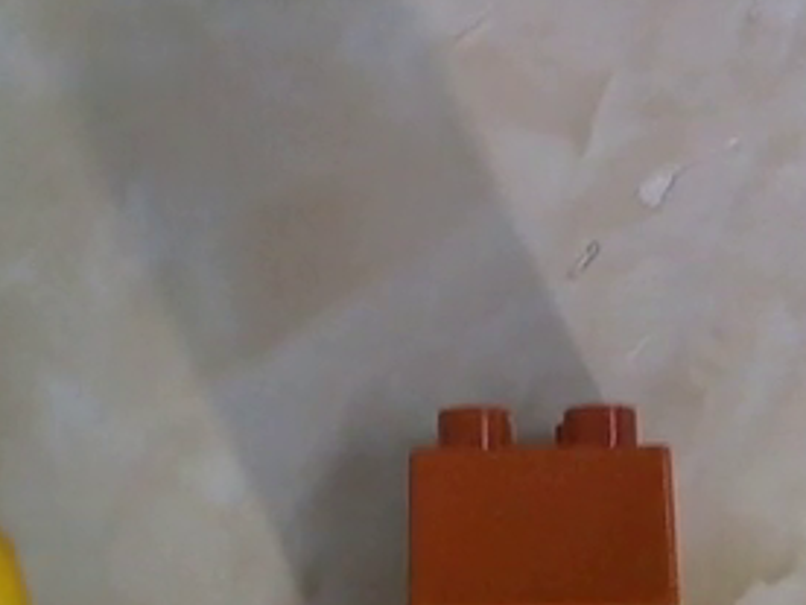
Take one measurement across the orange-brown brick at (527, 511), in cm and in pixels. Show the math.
True size ≈ 3.1 cm
Endpoints: (411, 514), (673, 508)
Apparent size = sqrt((673 - 411)^2 + (514 - 508)^2) = 262 px
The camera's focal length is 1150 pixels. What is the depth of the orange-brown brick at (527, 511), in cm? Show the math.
Distance = focal length * true size / apparent size = 1150 * 3.1 / 262 = 13.6 cm
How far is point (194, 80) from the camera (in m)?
0.18
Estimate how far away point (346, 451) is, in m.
0.17
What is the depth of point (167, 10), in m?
0.19
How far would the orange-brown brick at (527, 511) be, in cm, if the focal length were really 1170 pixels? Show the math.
Distance = focal length * true size / apparent size = 1170 * 3.1 / 262 = 13.8 cm
